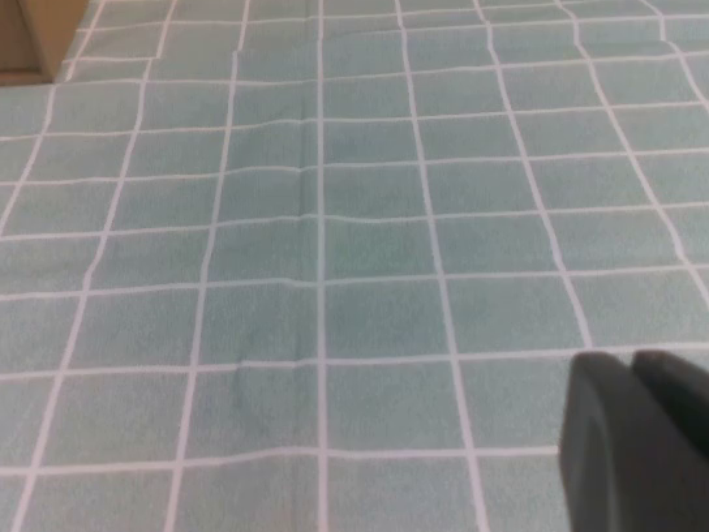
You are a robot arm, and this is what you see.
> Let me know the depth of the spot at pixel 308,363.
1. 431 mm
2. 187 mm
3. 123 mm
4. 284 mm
4
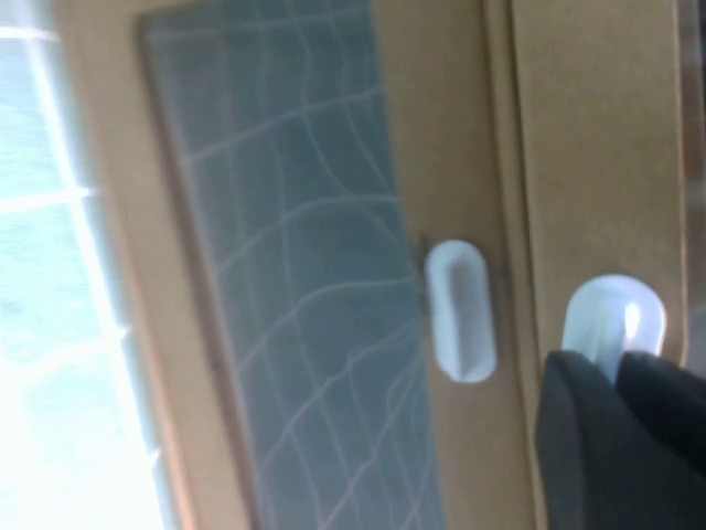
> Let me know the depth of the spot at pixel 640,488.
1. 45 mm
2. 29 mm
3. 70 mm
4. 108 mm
1
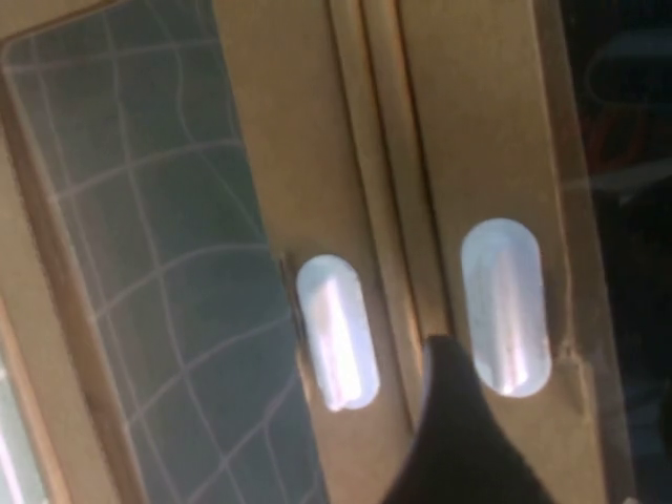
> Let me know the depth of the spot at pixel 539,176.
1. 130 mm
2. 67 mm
1
